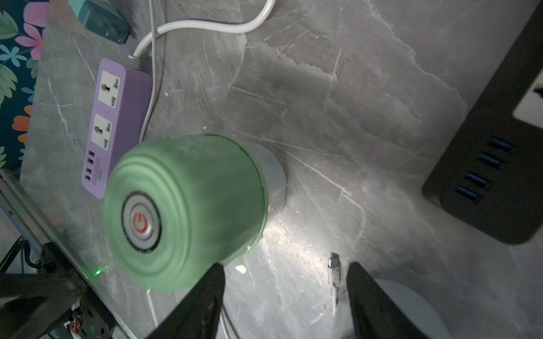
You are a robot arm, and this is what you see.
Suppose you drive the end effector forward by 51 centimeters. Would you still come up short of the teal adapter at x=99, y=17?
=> no
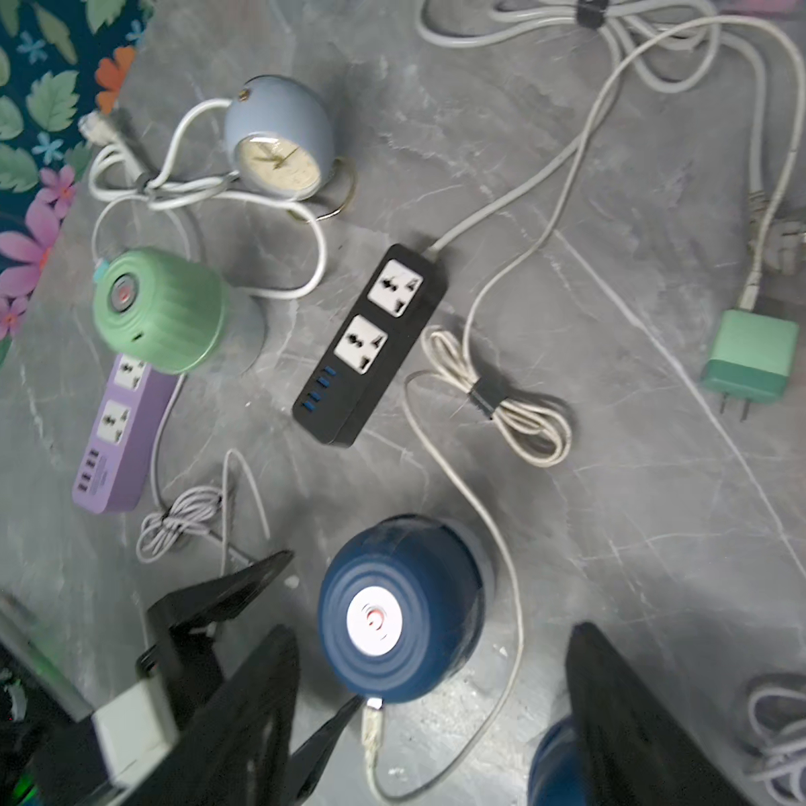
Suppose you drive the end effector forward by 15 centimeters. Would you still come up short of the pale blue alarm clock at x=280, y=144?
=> yes
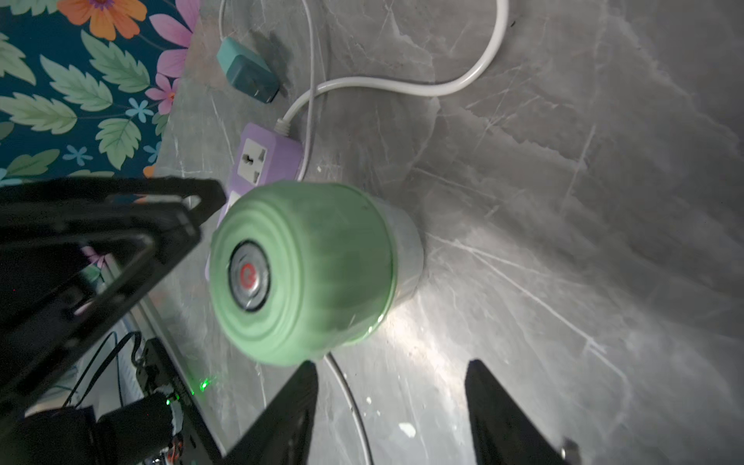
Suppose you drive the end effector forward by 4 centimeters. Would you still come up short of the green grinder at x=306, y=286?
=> no
